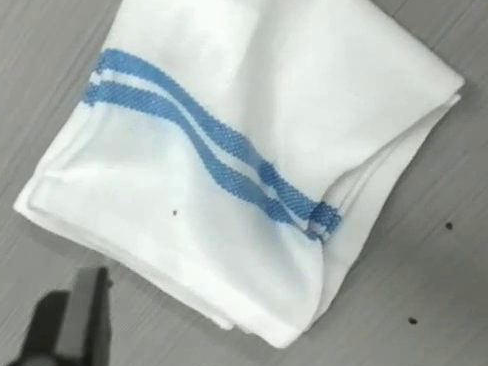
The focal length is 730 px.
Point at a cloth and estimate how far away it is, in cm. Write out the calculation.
Position in the image: (268, 97)
Opposite edges: (103, 50), (383, 204)
Apparent size = sqrt((383 - 103)^2 + (204 - 50)^2) = 320 px
Real size ≈ 15.1 cm
Depth = focal length * real size / apparent size = 730 * 15.1 / 320 = 34.4 cm
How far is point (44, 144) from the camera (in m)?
0.35
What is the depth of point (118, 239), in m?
0.37
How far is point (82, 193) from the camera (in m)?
0.36
